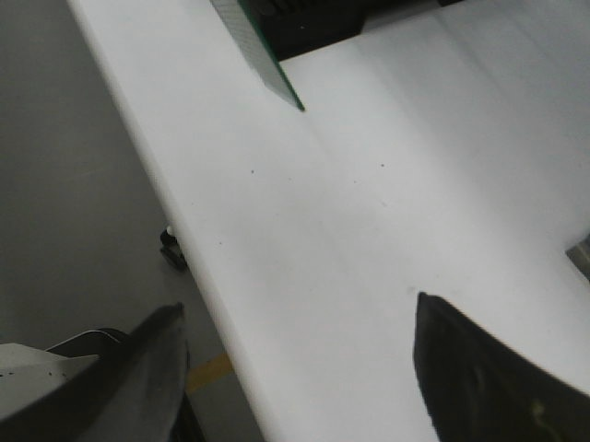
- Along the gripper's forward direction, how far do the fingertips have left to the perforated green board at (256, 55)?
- 23.2 cm
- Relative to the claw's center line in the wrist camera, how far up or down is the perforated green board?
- Up by 6.2 cm
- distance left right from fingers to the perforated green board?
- Left by 2.6 cm
